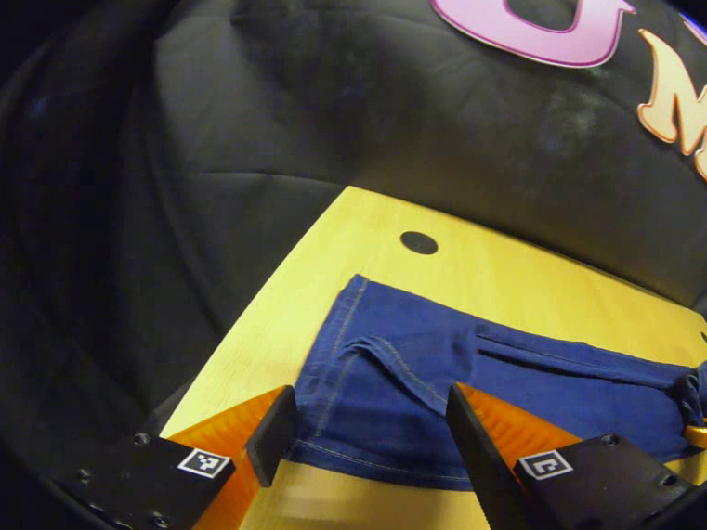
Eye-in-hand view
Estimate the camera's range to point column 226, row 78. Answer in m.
0.379 metres
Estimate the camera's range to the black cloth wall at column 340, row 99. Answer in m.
0.405 metres
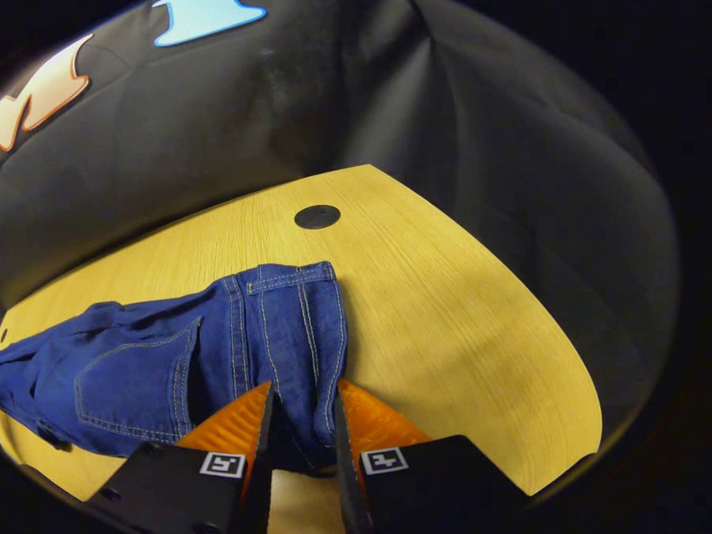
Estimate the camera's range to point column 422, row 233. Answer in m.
0.250 metres
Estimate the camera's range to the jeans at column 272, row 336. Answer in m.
0.143 metres
